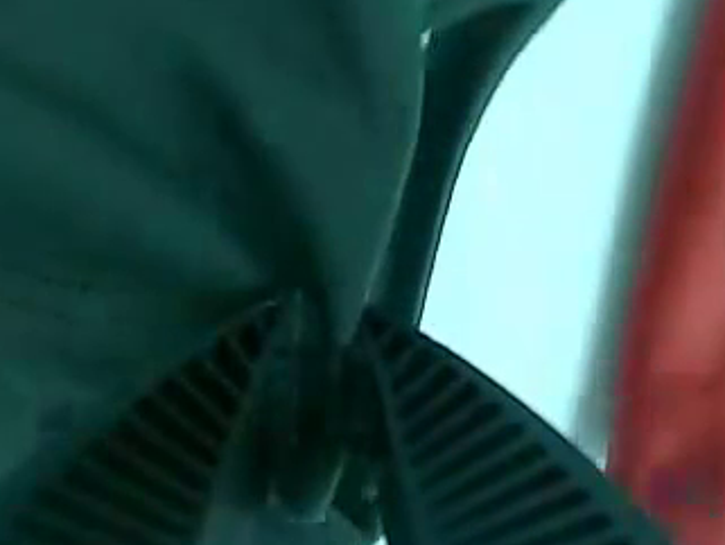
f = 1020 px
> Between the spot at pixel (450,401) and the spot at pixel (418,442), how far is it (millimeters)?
It's about 8 millimeters.
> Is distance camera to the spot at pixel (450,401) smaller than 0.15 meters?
Yes.
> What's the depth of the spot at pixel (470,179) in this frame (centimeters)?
Maybe 20.7 centimeters.
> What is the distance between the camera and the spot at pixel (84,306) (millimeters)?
163 millimeters from the camera.
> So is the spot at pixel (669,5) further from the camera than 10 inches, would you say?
No.
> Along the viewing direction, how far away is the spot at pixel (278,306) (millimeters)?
It's about 137 millimeters away.
